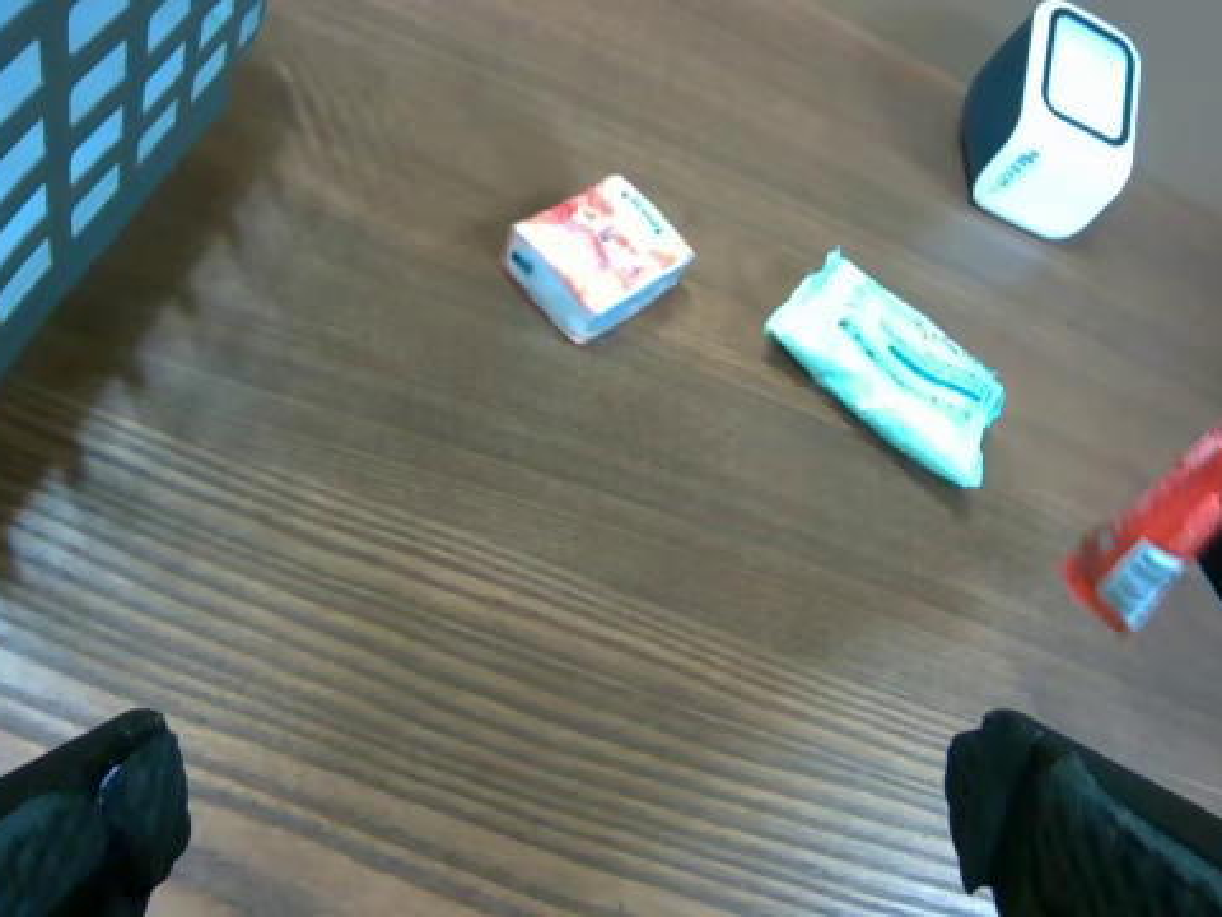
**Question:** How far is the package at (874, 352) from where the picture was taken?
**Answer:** That's 15.2 in.

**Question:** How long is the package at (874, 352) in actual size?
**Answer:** 4.4 in, roughly.

